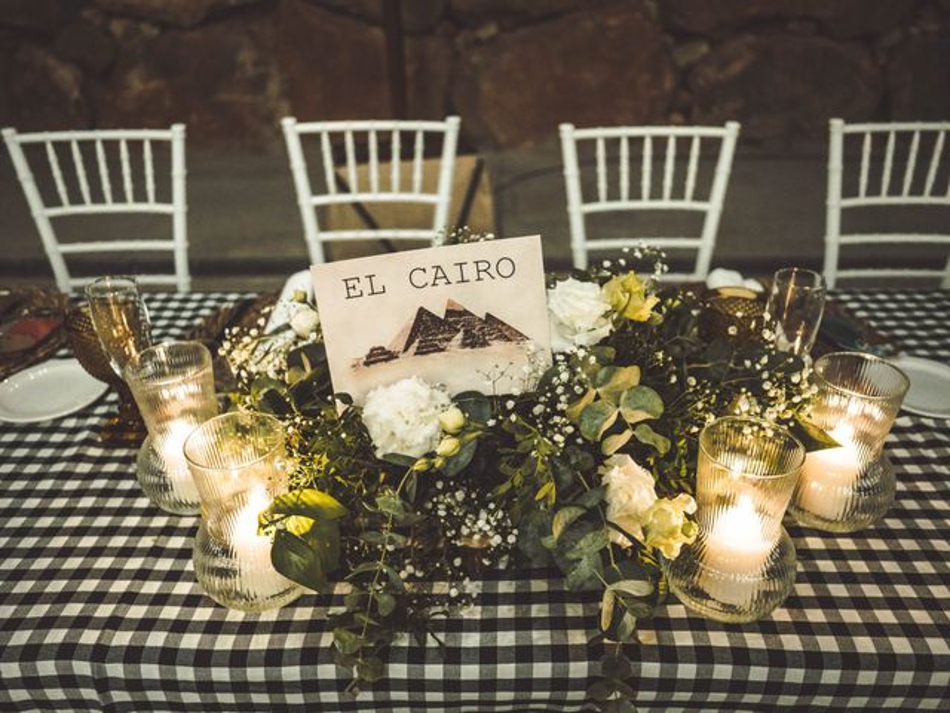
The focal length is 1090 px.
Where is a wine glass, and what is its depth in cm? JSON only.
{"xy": [119, 318], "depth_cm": 112.2}
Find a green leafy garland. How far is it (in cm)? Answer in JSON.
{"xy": [512, 471], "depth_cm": 94.3}
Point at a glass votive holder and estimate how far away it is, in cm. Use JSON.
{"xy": [739, 522], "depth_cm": 92.8}
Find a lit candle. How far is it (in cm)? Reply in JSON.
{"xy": [254, 548], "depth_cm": 95.2}
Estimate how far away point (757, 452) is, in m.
0.949
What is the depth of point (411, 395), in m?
0.951
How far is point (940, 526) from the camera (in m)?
1.051
